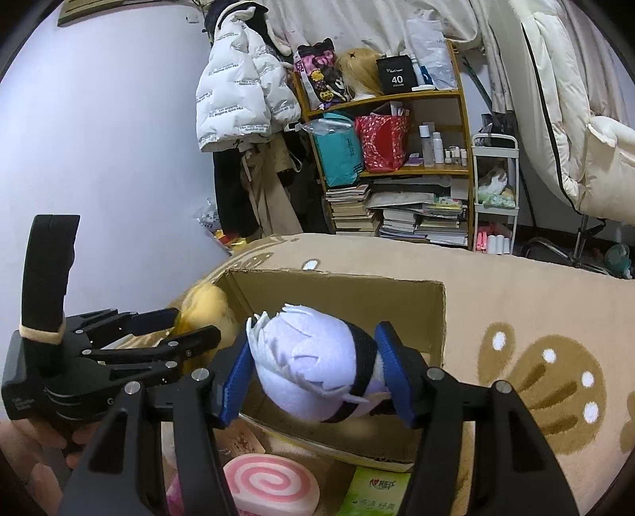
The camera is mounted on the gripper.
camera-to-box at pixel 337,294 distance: 9.4 inches.
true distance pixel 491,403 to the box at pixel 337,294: 7.4 inches.
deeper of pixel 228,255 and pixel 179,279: Pixel 228,255.
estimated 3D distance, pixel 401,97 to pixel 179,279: 53.7 inches.
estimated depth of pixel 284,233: 48.8 inches.
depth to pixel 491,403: 2.1 inches.
